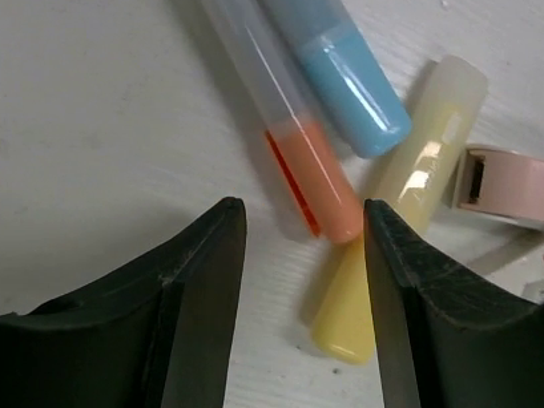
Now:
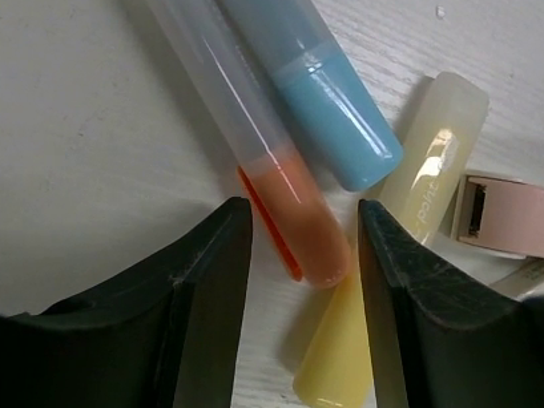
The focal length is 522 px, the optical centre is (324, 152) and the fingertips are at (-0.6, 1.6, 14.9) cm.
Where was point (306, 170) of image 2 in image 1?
[325, 137]
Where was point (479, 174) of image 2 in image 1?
[479, 147]
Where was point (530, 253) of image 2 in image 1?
[524, 217]
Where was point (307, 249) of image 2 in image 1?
[325, 208]
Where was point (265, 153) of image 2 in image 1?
[290, 117]
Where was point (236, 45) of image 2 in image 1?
[266, 23]
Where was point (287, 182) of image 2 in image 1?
[309, 145]
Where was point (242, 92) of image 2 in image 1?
[272, 62]
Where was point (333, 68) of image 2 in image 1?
[351, 46]
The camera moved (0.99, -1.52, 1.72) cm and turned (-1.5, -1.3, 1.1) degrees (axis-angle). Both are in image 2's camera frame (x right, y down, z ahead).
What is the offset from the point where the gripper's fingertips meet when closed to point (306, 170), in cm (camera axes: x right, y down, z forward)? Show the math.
Match in image 1: (325, 137)
Lens distortion: small
Without the rotation = (325, 137) rotated by (1.5, 1.3, -1.1) degrees = (336, 123)
Parallax in y = 123 - 170 = -47 px
Pixels from centre = 123 - 152 = -29 px
Depth = (focal length * move down - pixels from centre * move ahead) / parallax = (522 * (-1.52) - (-29) * 1.72) / (-47) = (-793.44 - (-49.88)) / (-47) = -743.56 / (-47) = 15.8 cm
Right of the camera = (x - centre x) * depth / focal length = (306 - 324) * 15.8 / 522 = -0.5 cm
Down from the camera = (y - centre y) * depth / focal length = (170 - 152) * 15.8 / 522 = 0.5 cm
Offset = (right, down, depth) - fingertips = (-0.5, 0.5, 15.8) - (-0.6, 1.6, 14.9) = (0.1, -1.1, 0.9) cm
Would closing now pinch that exact spot? maybe
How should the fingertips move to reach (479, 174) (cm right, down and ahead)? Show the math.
Match in image 1: (479, 147)
Lens distortion: small
Without the rotation = (479, 147) rotated by (1.5, 1.3, -1.1) degrees = (492, 130)
Parallax in y = 130 - 174 = -44 px
Pixels from centre = 130 - 152 = -22 px
Depth = (focal length * move down - pixels from centre * move ahead) / parallax = (522 * (-1.52) - (-22) * 1.72) / (-44) = (-793.44 - (-37.84)) / (-44) = -755.6 / (-44) = 17.2 cm
Right of the camera = (x - centre x) * depth / focal length = (479 - 324) * 17.2 / 522 = 5.1 cm
Down from the camera = (y - centre y) * depth / focal length = (174 - 152) * 17.2 / 522 = 0.7 cm
Offset = (right, down, depth) - fingertips = (5.1, 0.7, 17.2) - (-0.6, 1.6, 14.9) = (5.7, -0.9, 2.3) cm
Would closing now pinch that exact spot? no
